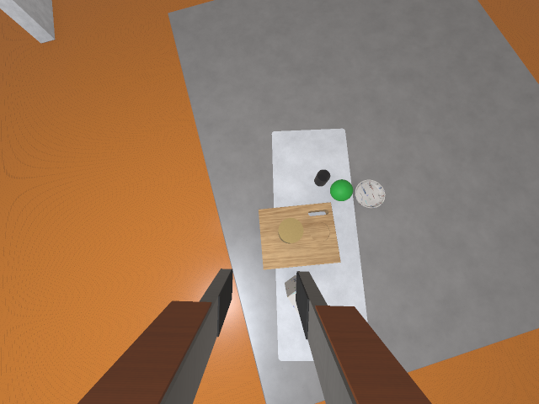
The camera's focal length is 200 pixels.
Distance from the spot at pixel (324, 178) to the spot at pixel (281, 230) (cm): 21.0
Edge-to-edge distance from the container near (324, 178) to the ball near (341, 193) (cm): 1.3
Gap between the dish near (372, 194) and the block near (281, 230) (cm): 7.3
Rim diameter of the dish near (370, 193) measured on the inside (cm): 7.3
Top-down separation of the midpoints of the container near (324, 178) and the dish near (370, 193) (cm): 13.1
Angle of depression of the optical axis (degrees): 77
